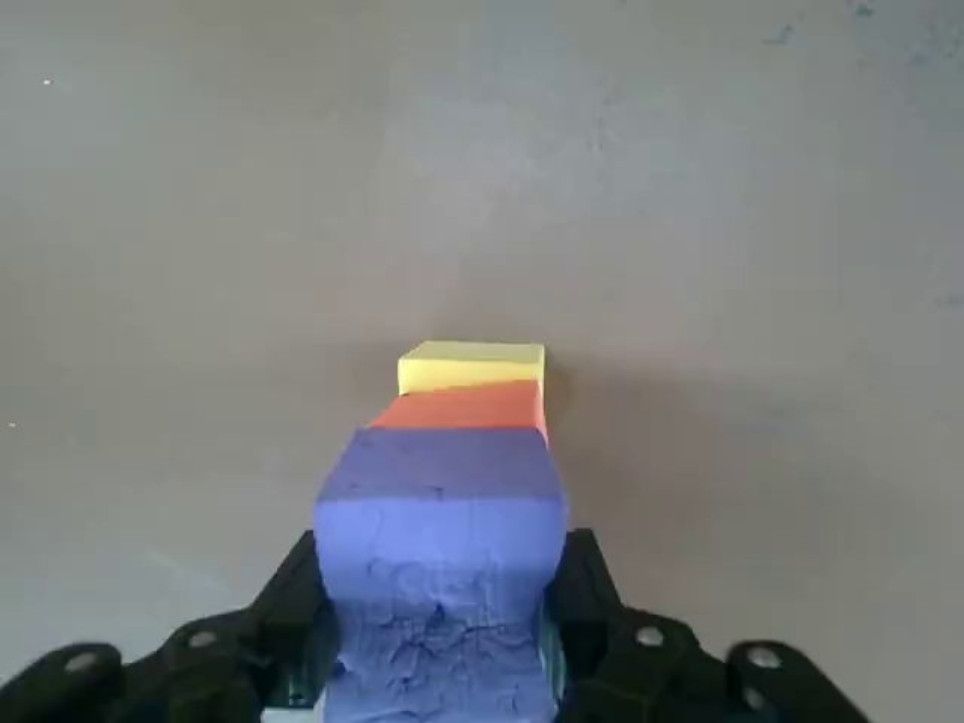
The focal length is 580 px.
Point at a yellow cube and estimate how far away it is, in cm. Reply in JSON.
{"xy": [437, 365], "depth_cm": 24.8}
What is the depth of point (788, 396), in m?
0.290
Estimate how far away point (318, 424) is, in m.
0.321
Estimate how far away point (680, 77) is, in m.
0.268
